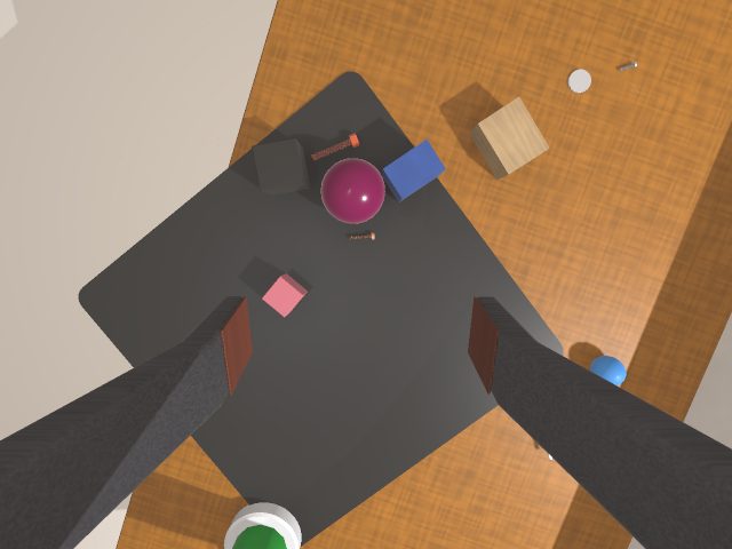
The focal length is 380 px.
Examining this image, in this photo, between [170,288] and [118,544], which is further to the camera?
[118,544]

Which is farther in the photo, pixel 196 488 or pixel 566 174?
pixel 196 488

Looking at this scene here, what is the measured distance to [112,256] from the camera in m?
1.272

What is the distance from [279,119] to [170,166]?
99.1 cm

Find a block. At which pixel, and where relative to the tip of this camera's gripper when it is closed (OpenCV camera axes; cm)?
[413,170], offset (4.9, -12.0, 26.0)

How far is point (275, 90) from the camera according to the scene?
42.4 cm

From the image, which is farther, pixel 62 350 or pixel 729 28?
pixel 62 350

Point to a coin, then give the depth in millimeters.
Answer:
[579,81], 416 millimeters

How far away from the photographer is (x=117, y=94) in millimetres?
1222

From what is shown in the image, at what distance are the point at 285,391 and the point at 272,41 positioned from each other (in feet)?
1.301

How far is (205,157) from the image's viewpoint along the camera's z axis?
4.057 ft

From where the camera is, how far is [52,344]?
4.281 feet

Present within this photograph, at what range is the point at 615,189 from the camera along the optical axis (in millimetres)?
428

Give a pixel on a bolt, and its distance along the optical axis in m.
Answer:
[339, 146], 0.418 m

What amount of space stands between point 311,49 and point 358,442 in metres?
0.453

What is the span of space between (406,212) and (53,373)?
1485 millimetres

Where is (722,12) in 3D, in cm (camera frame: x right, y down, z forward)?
(38.1, -28.1, 40.9)

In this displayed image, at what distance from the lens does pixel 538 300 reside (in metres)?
0.441

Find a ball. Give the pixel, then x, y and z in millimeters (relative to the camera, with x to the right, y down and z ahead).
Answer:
(352, 190), at (-13, -80, 365)

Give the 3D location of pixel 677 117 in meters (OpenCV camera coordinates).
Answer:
(0.342, -0.173, 0.420)

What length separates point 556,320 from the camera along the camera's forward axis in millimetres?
443
